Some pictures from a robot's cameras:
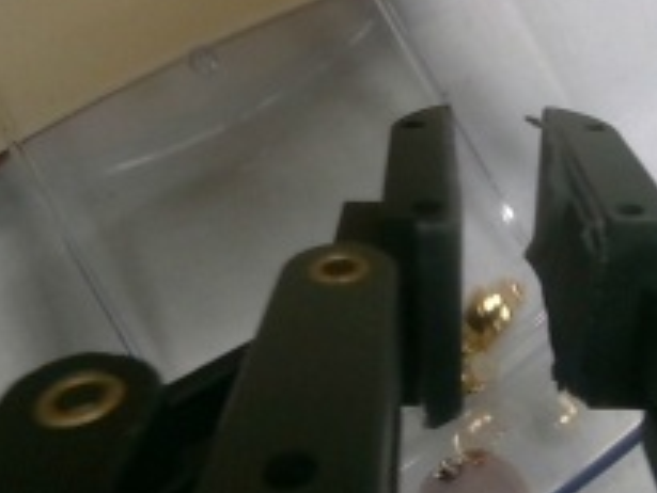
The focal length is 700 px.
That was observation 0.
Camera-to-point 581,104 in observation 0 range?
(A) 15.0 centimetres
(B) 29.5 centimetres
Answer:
(A)
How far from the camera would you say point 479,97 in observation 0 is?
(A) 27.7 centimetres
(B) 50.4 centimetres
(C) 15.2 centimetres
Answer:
(C)
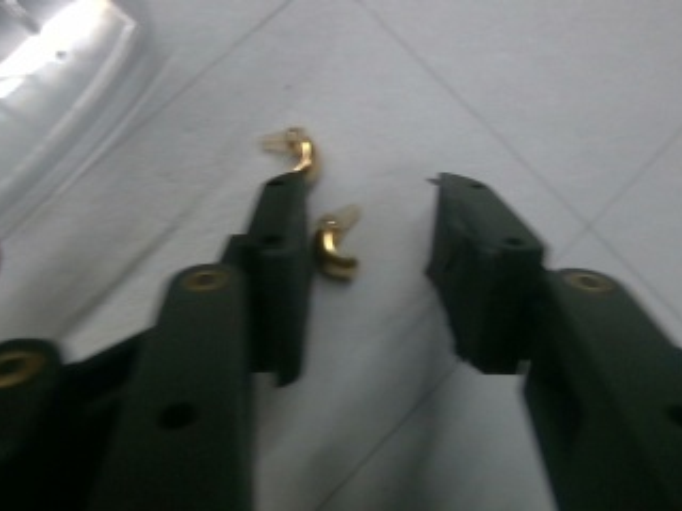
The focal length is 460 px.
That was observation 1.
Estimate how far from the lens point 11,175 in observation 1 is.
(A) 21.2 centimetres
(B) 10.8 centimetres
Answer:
(B)
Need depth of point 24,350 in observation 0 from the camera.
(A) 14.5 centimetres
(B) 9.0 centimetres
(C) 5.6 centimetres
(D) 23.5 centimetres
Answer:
(A)
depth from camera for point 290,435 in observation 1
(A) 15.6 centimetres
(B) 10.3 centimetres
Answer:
(B)
